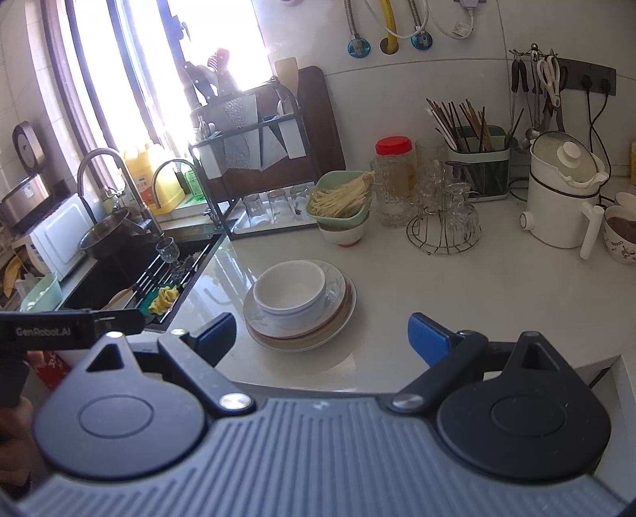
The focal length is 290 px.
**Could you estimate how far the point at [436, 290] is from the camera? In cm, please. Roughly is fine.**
50 cm

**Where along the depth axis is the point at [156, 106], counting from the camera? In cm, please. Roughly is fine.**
91 cm

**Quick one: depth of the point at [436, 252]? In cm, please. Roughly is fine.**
57 cm

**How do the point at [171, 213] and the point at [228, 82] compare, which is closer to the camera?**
The point at [228, 82]

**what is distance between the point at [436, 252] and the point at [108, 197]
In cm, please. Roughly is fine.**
139 cm

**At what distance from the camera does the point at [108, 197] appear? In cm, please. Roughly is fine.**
112 cm

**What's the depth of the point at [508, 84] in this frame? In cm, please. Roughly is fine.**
57 cm

